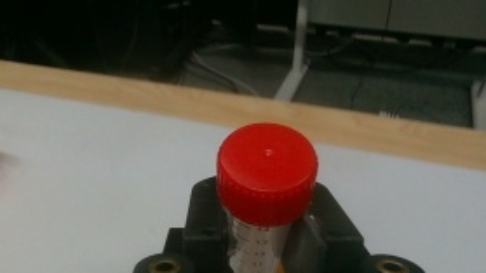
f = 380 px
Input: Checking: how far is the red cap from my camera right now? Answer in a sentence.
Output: The camera sees the red cap at a depth of 7.7 centimeters.
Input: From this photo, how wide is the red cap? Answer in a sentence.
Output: The real-world width of the red cap is close to 2.0 centimeters.
